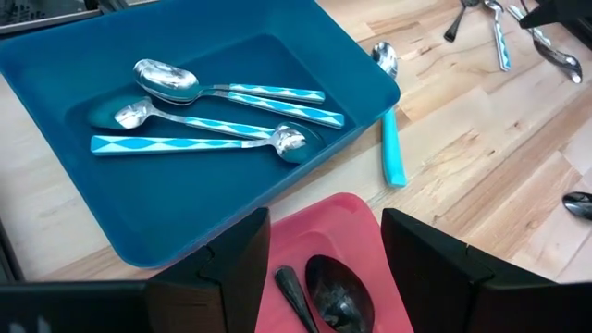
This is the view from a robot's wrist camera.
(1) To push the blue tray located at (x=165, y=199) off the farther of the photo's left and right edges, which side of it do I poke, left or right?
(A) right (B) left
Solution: B
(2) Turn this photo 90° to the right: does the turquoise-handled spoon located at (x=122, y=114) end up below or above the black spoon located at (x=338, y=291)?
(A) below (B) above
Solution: B
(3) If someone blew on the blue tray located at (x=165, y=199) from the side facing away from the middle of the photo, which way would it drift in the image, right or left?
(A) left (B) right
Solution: B
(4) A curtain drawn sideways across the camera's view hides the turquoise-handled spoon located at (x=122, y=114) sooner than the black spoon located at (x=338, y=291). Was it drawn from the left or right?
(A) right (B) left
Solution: B
